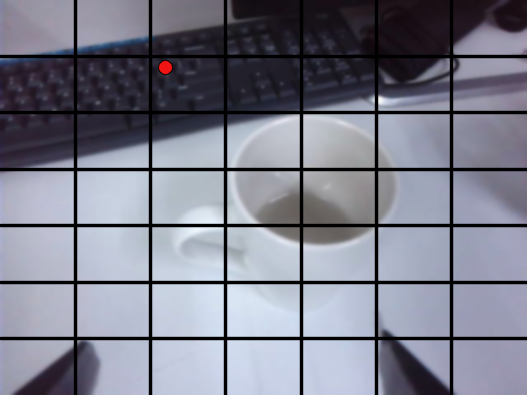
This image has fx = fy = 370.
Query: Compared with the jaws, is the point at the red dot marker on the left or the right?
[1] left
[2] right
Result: 1
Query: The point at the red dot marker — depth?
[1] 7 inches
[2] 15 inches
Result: 2
